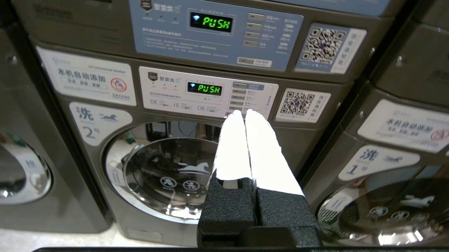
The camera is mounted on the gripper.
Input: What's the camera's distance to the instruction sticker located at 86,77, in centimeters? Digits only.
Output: 47.5
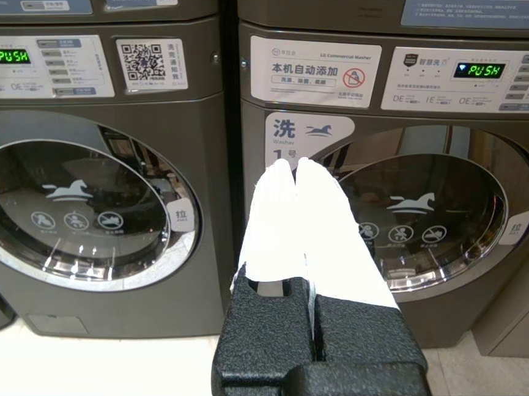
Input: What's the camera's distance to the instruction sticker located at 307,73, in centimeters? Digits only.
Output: 62.0
